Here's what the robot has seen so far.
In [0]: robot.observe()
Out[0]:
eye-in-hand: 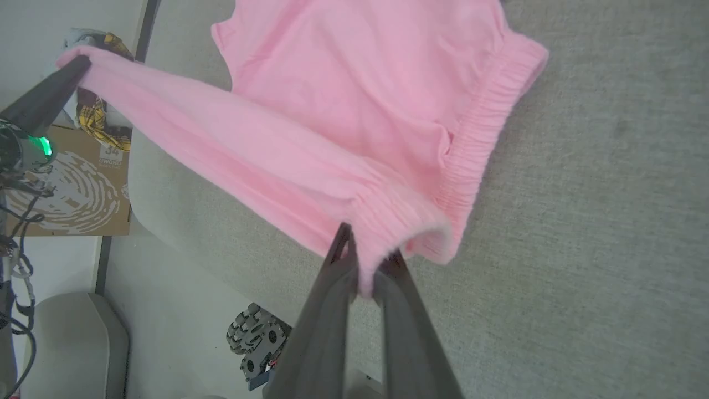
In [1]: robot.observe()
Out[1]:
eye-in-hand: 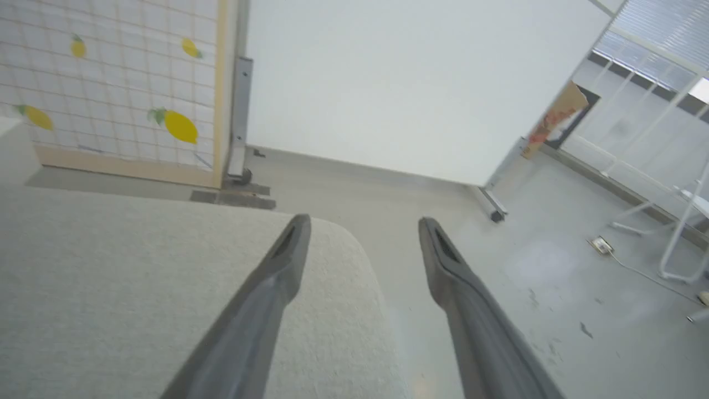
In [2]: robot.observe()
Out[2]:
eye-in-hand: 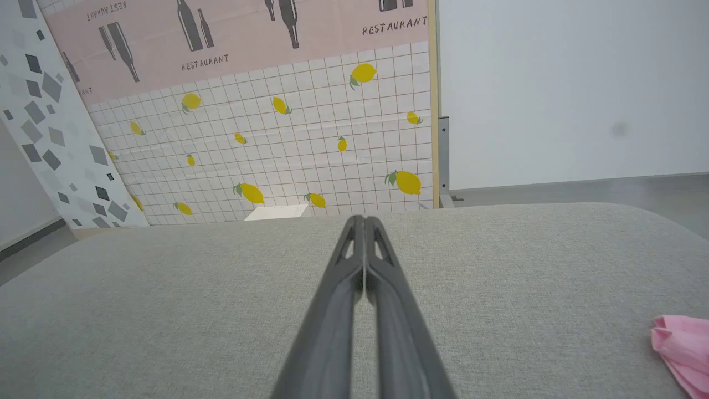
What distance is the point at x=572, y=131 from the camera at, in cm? 91.5
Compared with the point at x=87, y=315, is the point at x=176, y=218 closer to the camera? Nope
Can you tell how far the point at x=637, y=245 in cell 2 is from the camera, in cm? 29.0
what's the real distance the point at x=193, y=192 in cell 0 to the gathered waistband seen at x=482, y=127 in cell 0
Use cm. 34.5
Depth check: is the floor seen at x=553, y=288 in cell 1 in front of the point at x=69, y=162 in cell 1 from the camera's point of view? Nope
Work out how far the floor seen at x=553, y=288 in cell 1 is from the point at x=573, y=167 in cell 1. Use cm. 148.5
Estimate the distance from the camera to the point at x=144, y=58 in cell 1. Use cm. 59.4
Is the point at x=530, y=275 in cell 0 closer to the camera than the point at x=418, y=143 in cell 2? Yep
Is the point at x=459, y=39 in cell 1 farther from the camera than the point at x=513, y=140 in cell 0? Yep
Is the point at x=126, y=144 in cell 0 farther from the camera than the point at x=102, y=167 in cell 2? Yep
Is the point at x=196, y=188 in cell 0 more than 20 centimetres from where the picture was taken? Yep
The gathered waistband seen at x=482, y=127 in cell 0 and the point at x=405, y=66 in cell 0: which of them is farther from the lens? point at x=405, y=66 in cell 0
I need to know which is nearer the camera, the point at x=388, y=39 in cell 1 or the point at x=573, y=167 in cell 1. point at x=388, y=39 in cell 1
